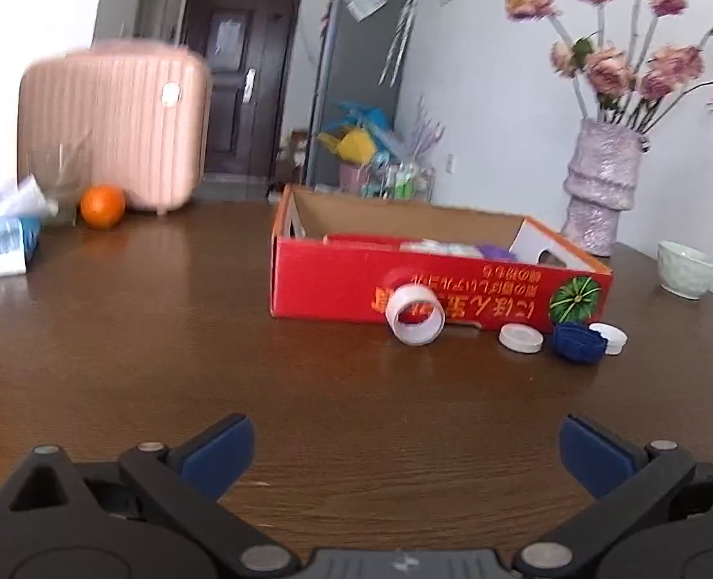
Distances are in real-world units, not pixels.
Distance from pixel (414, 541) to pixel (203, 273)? They're about 0.361 m apart.
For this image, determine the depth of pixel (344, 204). 0.600 m.
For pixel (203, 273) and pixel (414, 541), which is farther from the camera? Looks like pixel (203, 273).
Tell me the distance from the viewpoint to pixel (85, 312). That's 0.369 m.
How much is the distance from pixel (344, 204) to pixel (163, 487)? roughly 0.541 m
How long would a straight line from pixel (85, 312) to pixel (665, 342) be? Looks like 0.590 m.
